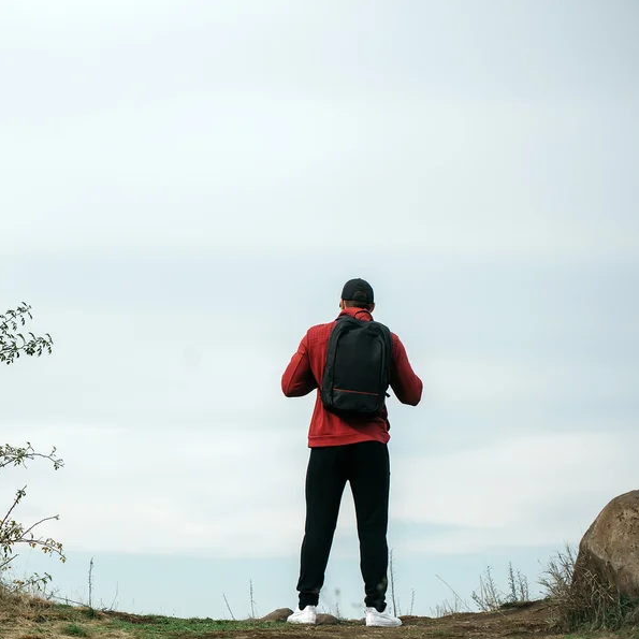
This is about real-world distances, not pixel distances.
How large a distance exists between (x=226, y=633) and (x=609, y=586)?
3.00 meters

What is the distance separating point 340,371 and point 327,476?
95 centimetres

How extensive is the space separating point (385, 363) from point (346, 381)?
379mm

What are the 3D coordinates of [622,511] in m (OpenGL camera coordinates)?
(2.37, -1.51, -8.28)

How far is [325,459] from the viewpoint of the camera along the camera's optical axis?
906 cm

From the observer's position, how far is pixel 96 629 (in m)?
8.20

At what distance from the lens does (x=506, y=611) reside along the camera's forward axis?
10205mm

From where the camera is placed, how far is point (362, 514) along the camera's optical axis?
914cm

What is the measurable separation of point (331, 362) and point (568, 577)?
2632 millimetres

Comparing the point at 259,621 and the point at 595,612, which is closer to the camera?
the point at 595,612

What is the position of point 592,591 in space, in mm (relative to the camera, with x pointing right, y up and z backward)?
(2106, -2098, -8158)

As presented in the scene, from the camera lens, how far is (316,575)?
9110mm

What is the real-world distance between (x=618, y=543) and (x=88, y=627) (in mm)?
4158

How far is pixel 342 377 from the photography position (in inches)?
349

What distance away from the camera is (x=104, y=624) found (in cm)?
864

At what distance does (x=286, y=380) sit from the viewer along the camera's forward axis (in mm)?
9250

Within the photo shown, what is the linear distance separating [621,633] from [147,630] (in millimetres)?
3612

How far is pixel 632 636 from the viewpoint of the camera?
744cm

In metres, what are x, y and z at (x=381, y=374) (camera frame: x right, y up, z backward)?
(0.53, -0.46, -8.93)
